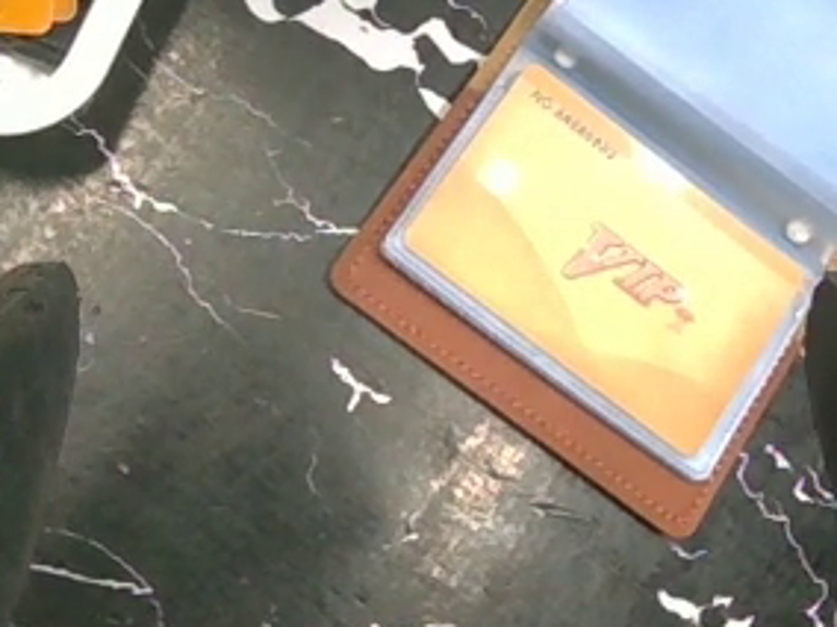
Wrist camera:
By true physical size, the smaller of the card holder located at (750,48) and the orange-gold card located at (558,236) is the orange-gold card.
Measured against the card holder located at (750,48), the orange-gold card falls to the left in the image.
In this shot, the vertical image direction of the orange-gold card with respect to the card holder located at (750,48) is down.
